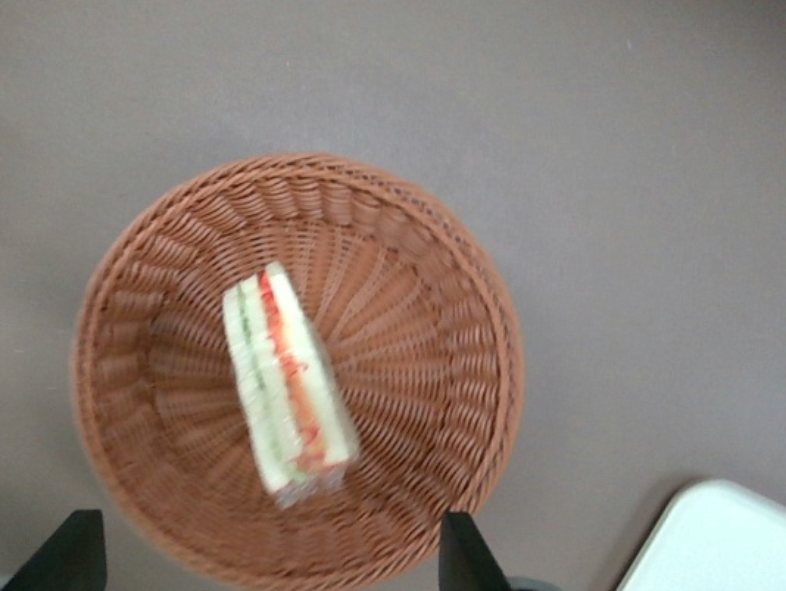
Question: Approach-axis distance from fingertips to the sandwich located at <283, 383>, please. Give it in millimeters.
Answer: 161 mm along the approach axis.

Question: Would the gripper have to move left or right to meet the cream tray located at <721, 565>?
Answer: right

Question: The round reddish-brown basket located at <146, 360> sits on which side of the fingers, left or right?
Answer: I'd say left.

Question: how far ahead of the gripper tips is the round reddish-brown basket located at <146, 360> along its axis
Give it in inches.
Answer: Looks like 9.8 in.

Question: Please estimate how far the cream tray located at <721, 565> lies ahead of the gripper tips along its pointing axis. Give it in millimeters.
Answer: I'd say 250 mm.

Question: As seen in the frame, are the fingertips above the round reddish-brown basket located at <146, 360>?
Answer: No.

